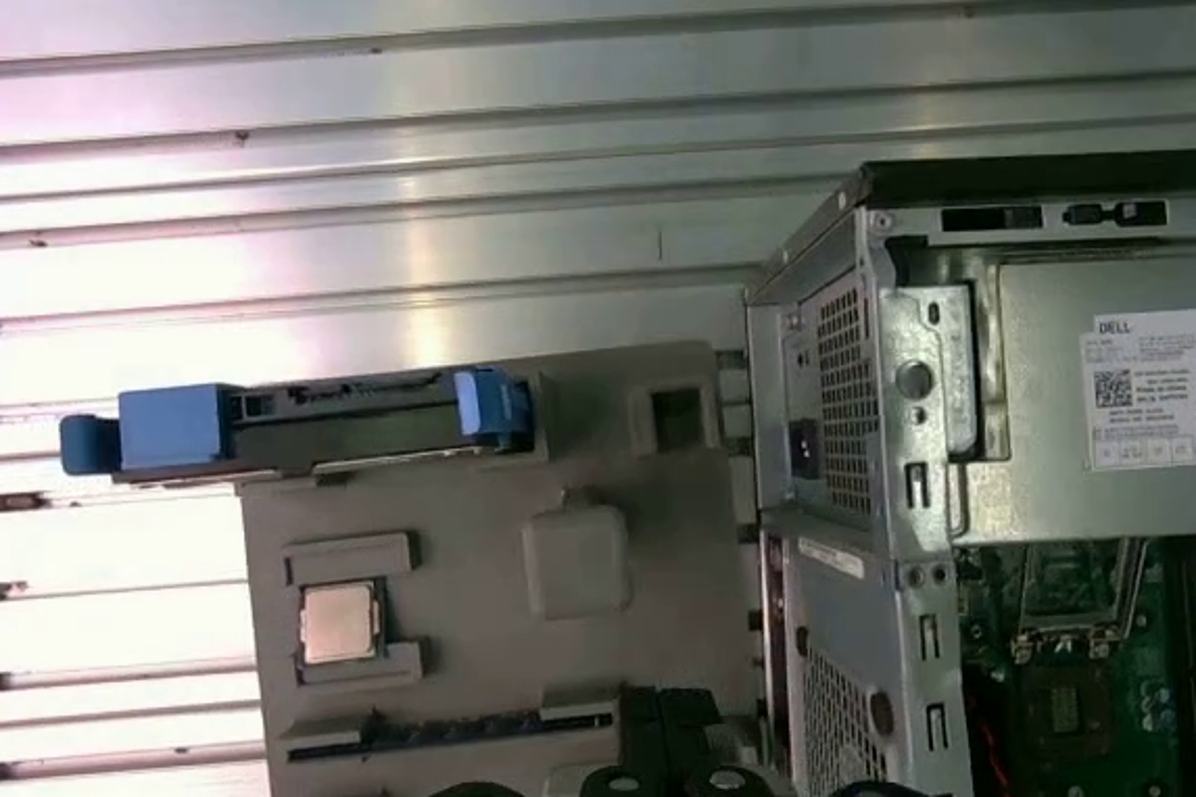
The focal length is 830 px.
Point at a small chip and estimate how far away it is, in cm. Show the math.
Location: (341, 616)
Edge pixels: (336, 584), (343, 661)
Size in pixels = √((343 - 336)² + (661 - 584)²) = 77 px
Actual size ≈ 3.3 cm
Distance = focal length · actual size / size in pixels = 830 · 3.3 / 77 = 35.6 cm
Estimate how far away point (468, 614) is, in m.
0.366
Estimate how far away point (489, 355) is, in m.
0.380
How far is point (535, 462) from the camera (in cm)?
37.0
